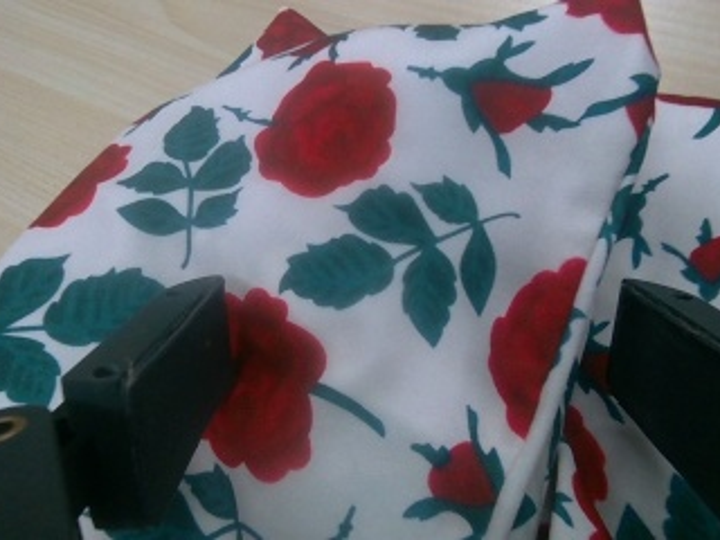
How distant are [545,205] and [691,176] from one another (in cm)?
4.8

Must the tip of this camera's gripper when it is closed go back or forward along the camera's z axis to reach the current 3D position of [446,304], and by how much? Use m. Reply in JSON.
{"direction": "back", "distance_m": 0.024}

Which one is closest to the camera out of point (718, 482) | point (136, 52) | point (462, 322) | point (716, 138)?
point (718, 482)

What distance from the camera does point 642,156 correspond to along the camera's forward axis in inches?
3.54

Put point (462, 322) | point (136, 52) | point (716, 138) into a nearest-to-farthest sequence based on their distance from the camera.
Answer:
point (462, 322)
point (716, 138)
point (136, 52)

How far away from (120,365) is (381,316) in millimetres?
43

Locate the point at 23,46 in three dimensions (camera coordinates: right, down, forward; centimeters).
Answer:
(-15.2, -10.1, 22.3)

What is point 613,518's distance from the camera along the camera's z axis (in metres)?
0.080

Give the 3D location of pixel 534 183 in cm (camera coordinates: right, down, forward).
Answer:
(3.3, -1.6, 9.1)

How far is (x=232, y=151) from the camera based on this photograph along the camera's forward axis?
0.405ft

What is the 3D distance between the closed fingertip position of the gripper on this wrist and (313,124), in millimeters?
49

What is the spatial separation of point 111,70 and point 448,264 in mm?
186

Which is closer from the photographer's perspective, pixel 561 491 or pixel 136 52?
pixel 561 491

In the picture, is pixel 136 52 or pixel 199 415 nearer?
pixel 199 415

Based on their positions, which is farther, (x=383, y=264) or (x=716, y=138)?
(x=716, y=138)

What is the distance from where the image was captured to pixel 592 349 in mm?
90

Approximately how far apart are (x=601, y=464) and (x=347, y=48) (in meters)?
0.109

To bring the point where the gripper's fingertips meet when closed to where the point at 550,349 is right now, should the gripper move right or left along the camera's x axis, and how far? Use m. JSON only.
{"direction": "right", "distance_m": 0.021}

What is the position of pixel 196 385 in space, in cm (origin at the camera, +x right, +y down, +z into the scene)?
(-2.6, 1.9, 7.9)

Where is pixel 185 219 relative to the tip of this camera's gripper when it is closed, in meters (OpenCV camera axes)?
(-0.054, -0.019, 0.007)

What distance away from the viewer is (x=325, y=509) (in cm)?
8.1

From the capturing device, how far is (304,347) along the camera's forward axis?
89 mm

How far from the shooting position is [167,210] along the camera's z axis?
0.121 m

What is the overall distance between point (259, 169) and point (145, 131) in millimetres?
31

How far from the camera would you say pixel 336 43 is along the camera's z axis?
12.7cm

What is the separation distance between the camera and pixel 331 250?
0.308 feet

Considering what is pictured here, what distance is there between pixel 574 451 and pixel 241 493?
59mm
